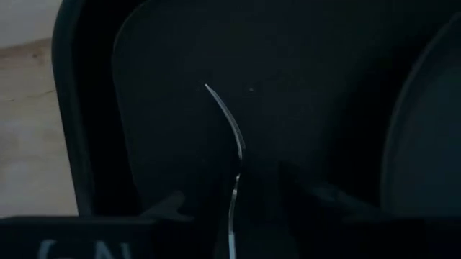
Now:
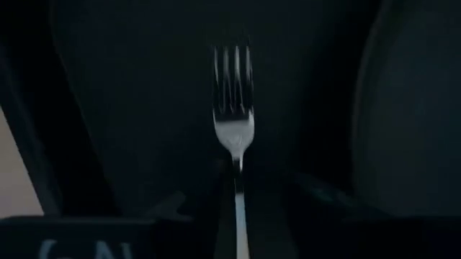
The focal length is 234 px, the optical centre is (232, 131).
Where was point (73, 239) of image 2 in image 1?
on the gripper
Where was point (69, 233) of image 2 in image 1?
on the gripper
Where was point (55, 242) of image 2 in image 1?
on the gripper
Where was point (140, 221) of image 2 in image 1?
on the gripper
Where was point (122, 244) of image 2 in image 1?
on the gripper
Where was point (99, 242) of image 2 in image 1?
on the gripper
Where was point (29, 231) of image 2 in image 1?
on the gripper
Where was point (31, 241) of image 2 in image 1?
on the gripper
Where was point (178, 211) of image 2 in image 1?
on the gripper
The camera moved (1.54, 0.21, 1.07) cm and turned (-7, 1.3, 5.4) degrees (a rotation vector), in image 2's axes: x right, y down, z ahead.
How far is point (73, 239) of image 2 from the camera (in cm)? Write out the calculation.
Same point in image 1: it moves with the camera, so can't triangulate
Depth: about 3.4 cm
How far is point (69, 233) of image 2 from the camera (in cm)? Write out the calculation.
Same point in image 1: it moves with the camera, so can't triangulate
Depth: about 3.3 cm
